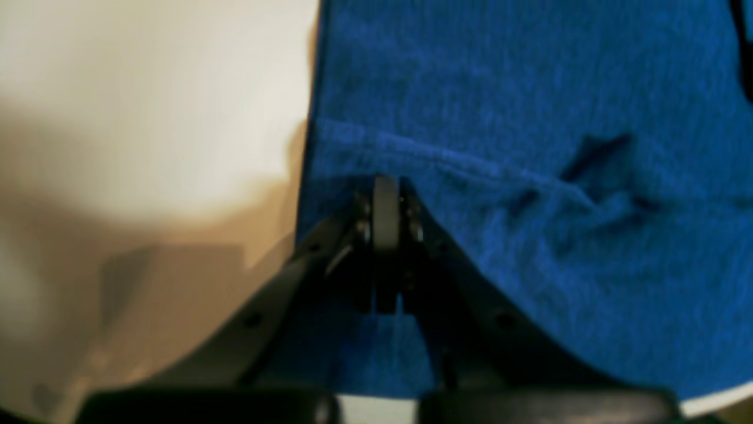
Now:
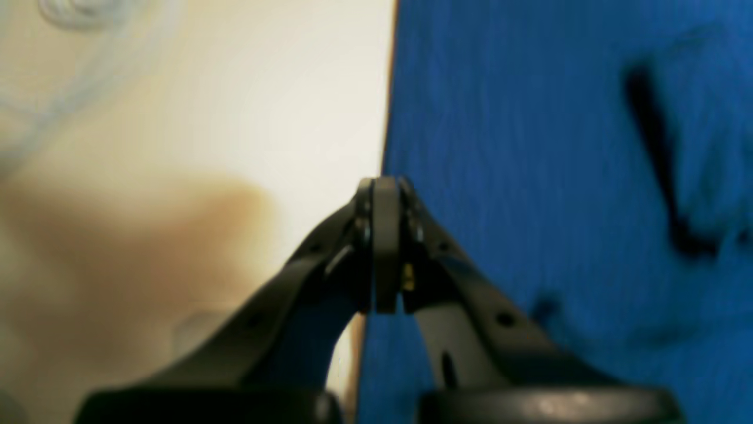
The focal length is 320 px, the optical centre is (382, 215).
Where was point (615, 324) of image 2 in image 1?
[695, 172]
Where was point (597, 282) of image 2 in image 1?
[681, 107]
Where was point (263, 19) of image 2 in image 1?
out of view
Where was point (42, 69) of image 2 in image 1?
out of view
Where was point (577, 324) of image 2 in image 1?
[645, 167]
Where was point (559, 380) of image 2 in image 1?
on the gripper
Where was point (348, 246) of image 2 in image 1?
on the gripper
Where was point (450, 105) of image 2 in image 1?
out of view
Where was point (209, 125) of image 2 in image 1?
out of view
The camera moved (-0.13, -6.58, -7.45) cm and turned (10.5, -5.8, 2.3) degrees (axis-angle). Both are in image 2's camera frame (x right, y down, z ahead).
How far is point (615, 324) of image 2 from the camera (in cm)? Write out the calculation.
Match in image 1: (695, 172)
Lens distortion: small
Without the rotation = (695, 172) rotated by (-10.5, 5.8, -2.3) degrees = (760, 215)
Parallax in x = 760 - 615 = 145 px
Pixels from centre = 760 - 382 = 378 px
Depth = (focal length × move right - pixels from centre × move ahead) / parallax = (320 × (-0.13) - 378 × (-7.45)) / 145 = (-41.6 - (-2816.1)) / 145 = 2774.5 / 145 = 19.1 cm
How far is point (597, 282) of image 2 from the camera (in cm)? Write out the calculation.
Match in image 1: (681, 107)
Lens distortion: small
Without the rotation = (681, 107) rotated by (-10.5, 5.8, -2.3) degrees = (727, 148)
Parallax in y = 148 - 282 = -134 px
Pixels from centre = 148 - 215 = -67 px
Depth = (focal length × move down - pixels from centre × move ahead) / parallax = (320 × (-6.58) - (-67) × (-7.45)) / (-134) = (-2105.6 - 499.15) / (-134) = -2604.75 / (-134) = 19.4 cm
